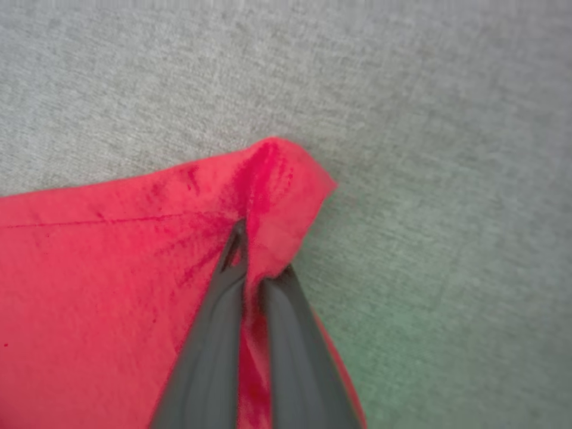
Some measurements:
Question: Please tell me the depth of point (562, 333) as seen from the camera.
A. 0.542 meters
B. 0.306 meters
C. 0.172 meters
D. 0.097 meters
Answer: D. 0.097 meters

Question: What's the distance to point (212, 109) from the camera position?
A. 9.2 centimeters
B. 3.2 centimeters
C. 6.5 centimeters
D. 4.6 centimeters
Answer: A. 9.2 centimeters

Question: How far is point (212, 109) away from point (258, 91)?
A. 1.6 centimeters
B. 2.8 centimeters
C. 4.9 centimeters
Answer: A. 1.6 centimeters

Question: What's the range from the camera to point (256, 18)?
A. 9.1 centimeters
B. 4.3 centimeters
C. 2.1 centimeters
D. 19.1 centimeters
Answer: A. 9.1 centimeters

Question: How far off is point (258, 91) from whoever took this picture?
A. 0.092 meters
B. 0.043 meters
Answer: A. 0.092 meters

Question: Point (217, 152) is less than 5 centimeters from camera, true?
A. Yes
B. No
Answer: B. No

